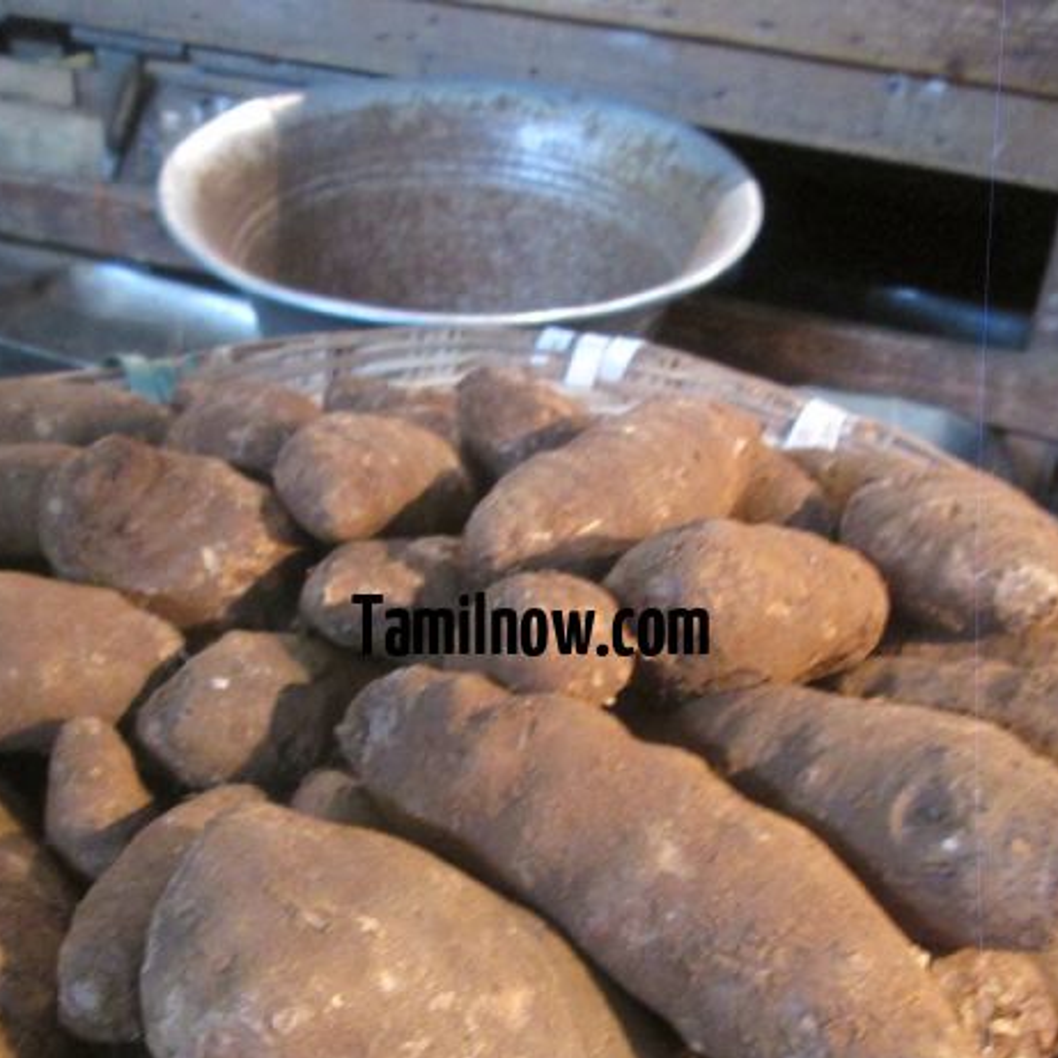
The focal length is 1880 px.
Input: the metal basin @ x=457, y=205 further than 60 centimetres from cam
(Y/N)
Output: Y
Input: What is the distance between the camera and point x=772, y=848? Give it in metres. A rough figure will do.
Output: 0.75
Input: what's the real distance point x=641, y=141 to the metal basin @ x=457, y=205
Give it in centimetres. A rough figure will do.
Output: 14
